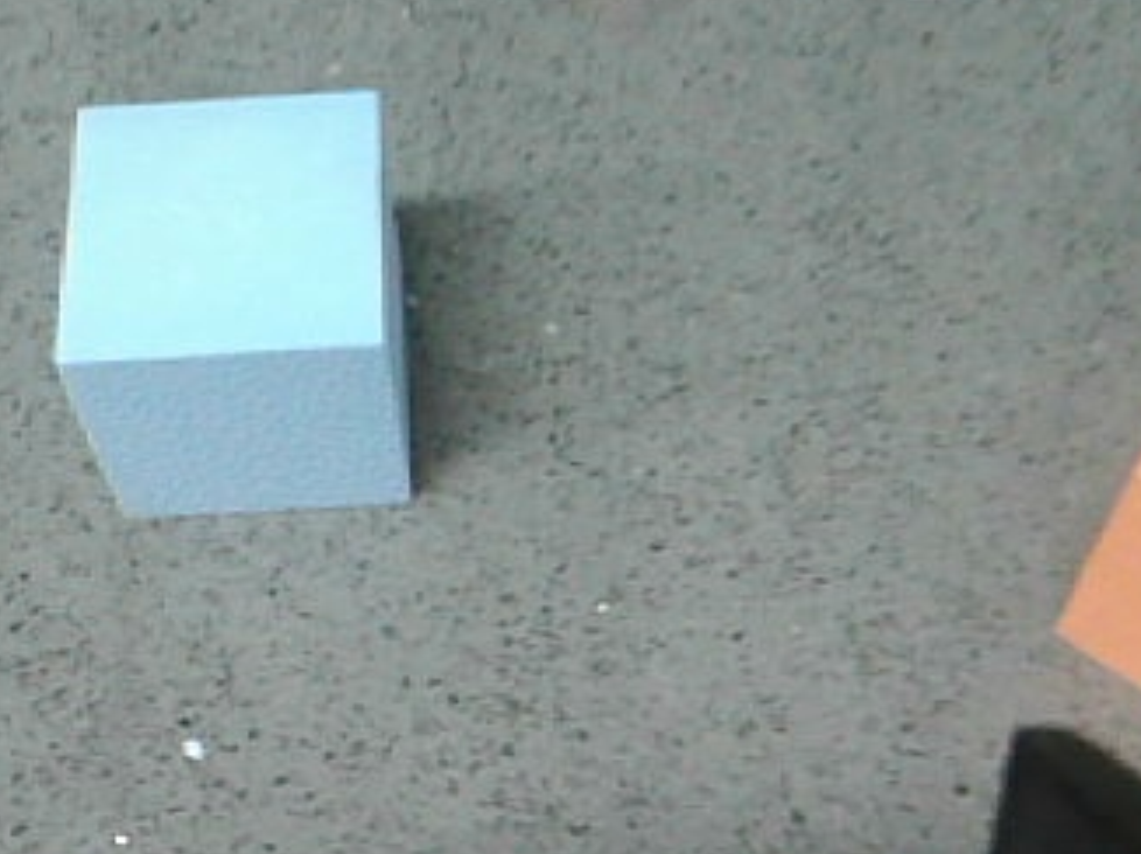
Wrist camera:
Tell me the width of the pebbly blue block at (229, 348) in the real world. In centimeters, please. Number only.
6.2
